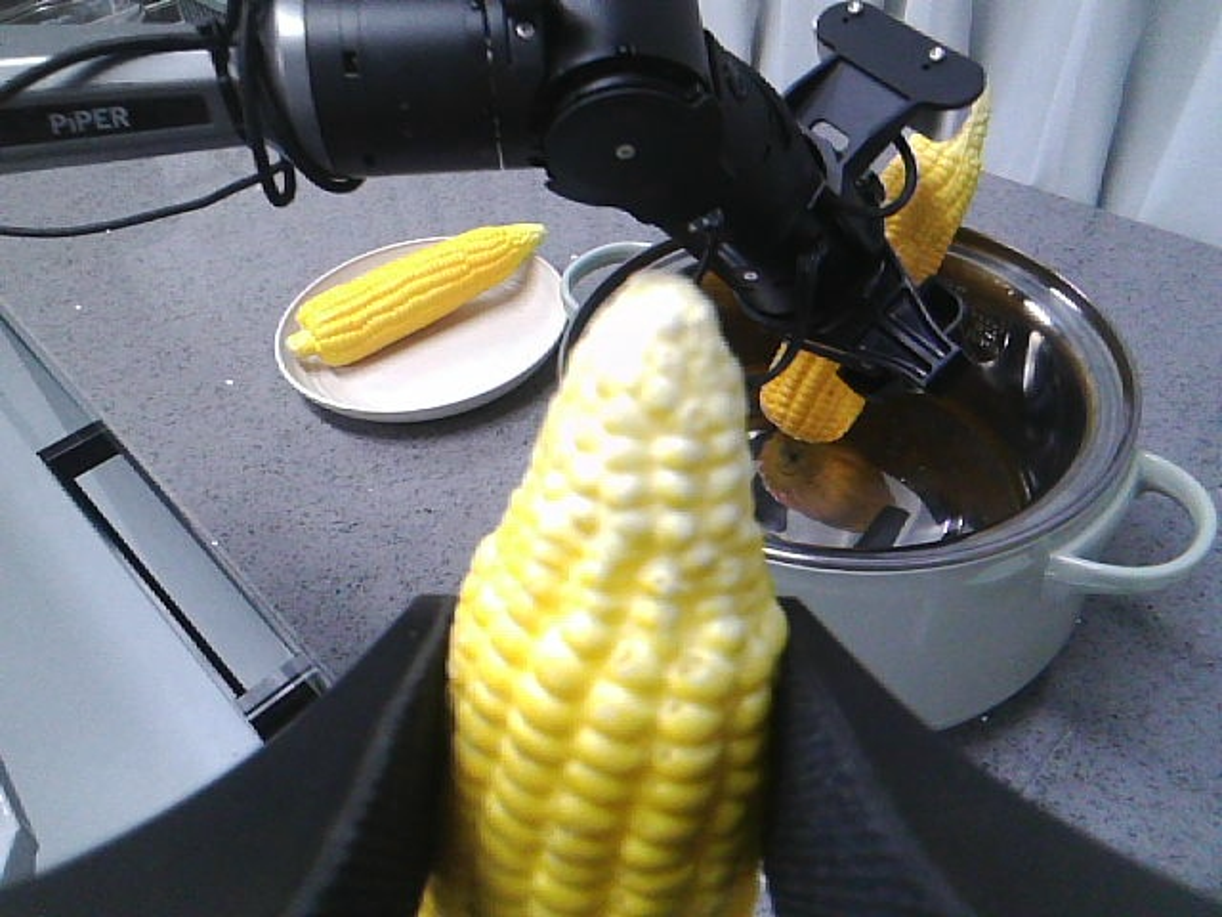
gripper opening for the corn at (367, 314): 4.7 cm.
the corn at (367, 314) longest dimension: 19.0 cm.
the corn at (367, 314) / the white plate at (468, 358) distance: 7.1 cm.
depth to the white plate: 63.7 cm.
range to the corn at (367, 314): 62.4 cm.
